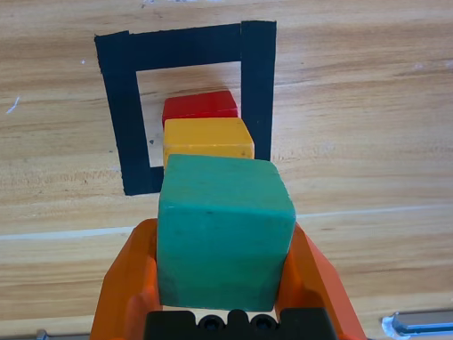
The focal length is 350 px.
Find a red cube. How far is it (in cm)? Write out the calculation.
Location: (199, 106)
Opposite edges: (163, 114), (234, 102)
Apparent size = √((234 - 163)² + (114 - 102)²) = 72 px
Actual size ≈ 3.9 cm
Depth = focal length · actual size / apparent size = 350 · 3.9 / 72 = 19.0 cm
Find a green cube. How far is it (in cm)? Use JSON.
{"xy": [223, 230], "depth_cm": 10.3}
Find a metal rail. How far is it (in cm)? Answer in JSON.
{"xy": [433, 324], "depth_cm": 30.7}
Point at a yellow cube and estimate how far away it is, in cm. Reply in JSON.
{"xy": [206, 141], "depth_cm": 14.8}
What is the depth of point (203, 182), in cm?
11.1
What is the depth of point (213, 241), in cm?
10.5
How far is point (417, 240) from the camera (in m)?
0.274
